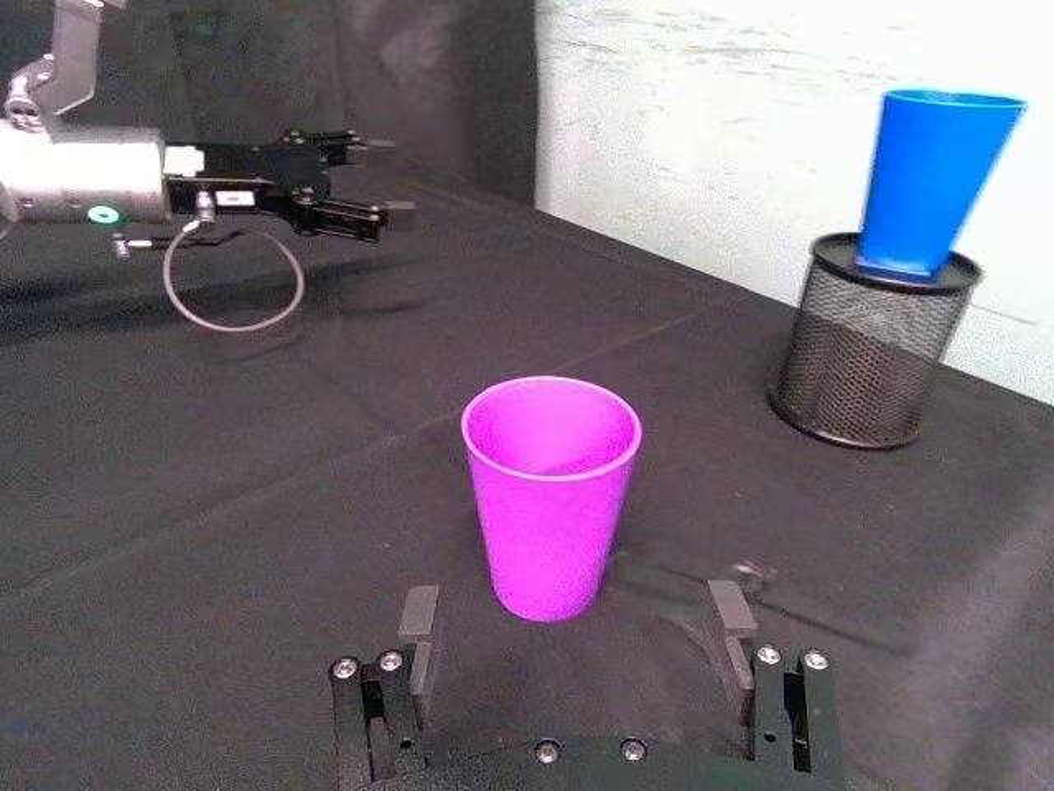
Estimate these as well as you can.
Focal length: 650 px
What does the purple cup seen at <554, 440> measure lengthwise? Use inches.
around 3.7 in
Would you mind estimating how wide the purple cup seen at <554, 440> is? Use inches.
around 2.2 in
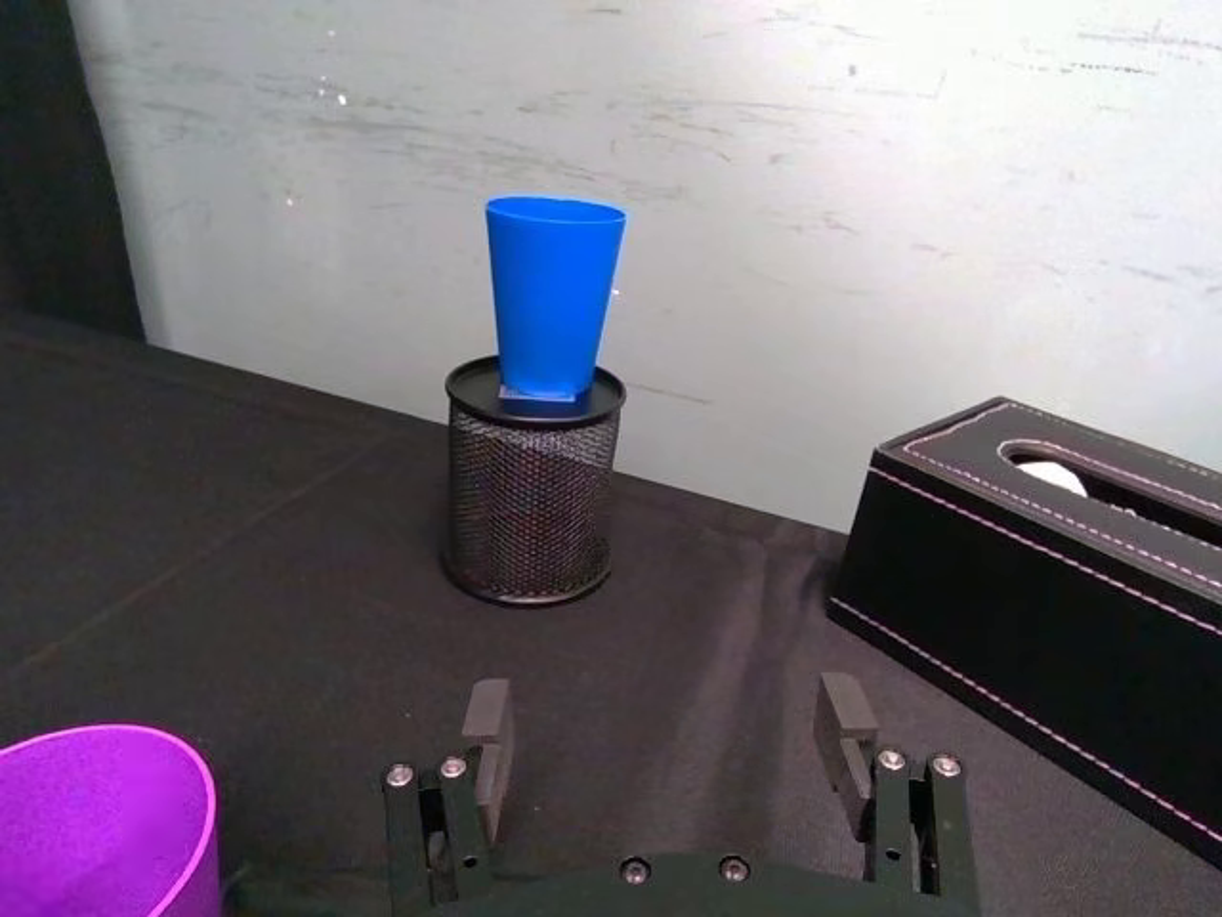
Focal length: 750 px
What does the blue cup seen at <554, 249> measure lengthwise? Use inches.
around 3.7 in
Would you mind estimating how wide the blue cup seen at <554, 249> is? Use inches.
around 2.0 in
